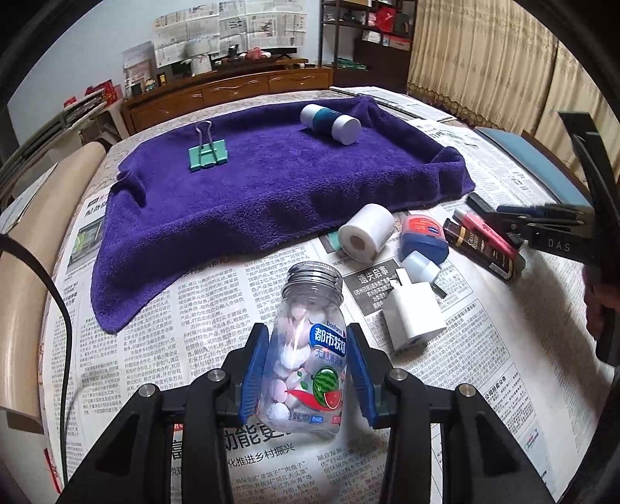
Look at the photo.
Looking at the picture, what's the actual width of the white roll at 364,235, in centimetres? About 2.7 centimetres.
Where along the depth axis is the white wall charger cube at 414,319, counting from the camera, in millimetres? About 108 millimetres.
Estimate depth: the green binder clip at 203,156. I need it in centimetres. About 22.1 centimetres.
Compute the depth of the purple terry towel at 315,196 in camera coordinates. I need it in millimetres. About 152 millimetres.
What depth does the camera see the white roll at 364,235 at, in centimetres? About 14.1 centimetres.
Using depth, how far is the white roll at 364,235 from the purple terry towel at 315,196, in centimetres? About 4.2 centimetres.
